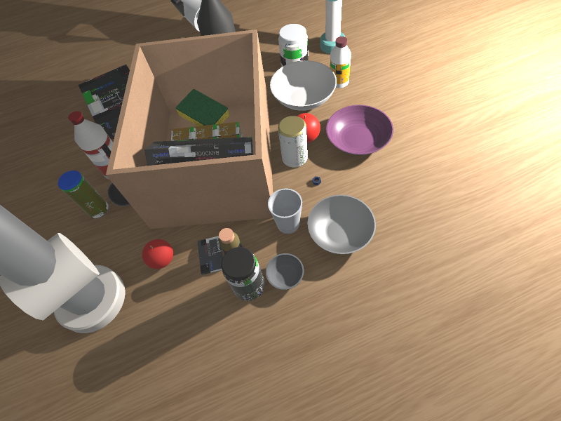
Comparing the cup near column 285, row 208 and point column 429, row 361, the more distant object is the cup near column 285, row 208.
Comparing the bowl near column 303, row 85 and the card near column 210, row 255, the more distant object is the bowl.
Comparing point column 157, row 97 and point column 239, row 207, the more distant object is point column 157, row 97.
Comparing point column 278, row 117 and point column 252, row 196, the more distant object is point column 278, row 117.
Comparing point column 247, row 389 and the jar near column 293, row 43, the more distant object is the jar near column 293, row 43.
